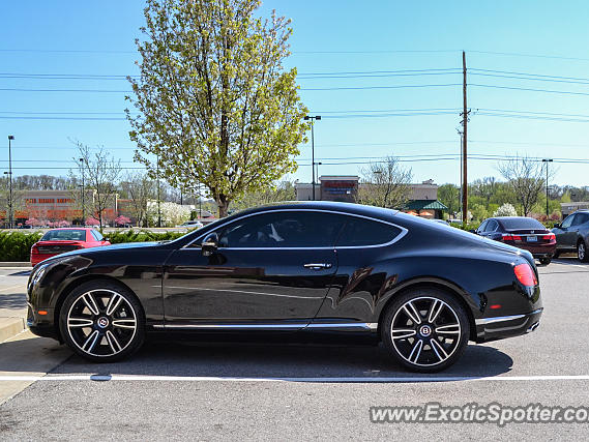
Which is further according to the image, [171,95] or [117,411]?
[171,95]

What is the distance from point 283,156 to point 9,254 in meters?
14.0

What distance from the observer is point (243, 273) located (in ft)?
17.0

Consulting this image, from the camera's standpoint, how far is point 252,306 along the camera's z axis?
5.18 metres

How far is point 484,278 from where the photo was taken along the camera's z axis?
16.6 ft

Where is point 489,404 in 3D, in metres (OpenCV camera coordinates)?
(1.48, 1.39, 4.17)

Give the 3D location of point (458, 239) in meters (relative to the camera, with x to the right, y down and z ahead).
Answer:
(1.57, 0.18, 5.25)

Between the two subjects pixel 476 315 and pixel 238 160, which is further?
pixel 238 160

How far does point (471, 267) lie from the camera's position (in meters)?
5.05

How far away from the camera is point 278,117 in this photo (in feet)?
39.0

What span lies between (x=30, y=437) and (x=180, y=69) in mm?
9035

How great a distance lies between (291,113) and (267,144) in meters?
0.95

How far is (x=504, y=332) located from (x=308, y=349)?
2.02 meters

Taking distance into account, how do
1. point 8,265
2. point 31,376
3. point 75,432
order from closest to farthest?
point 75,432
point 31,376
point 8,265

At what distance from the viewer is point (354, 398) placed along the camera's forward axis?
4318 millimetres

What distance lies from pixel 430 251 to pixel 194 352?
2.68m

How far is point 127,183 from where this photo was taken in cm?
6716

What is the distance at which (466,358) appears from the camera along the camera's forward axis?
5.59 metres

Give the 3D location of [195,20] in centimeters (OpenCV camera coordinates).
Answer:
(-209, -422, 1145)

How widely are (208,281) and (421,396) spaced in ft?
7.20

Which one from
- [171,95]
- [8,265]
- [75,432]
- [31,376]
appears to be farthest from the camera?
[8,265]

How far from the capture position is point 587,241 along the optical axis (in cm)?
1812
